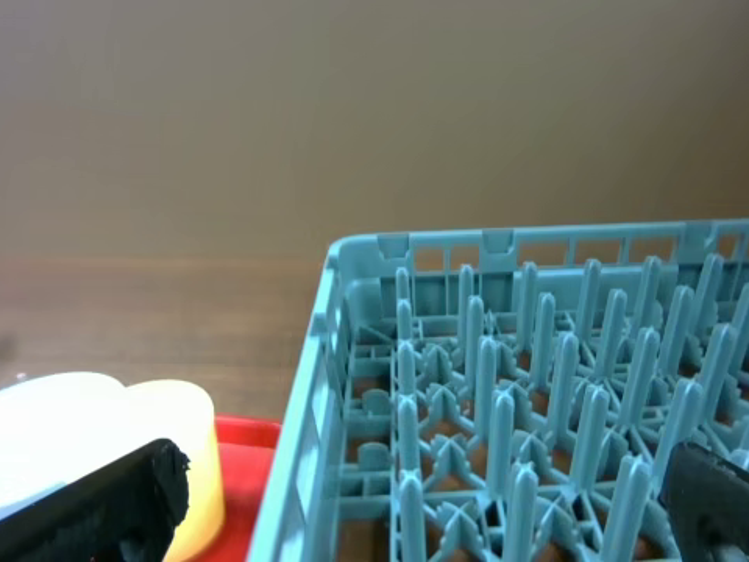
how far forward along the tool axis is the yellow cup relative to the finger tips
Give it in centimeters. Round it. -> About 17 centimetres
Does the end effector need a leftward or rightward shift to align with the yellow cup? -> Left
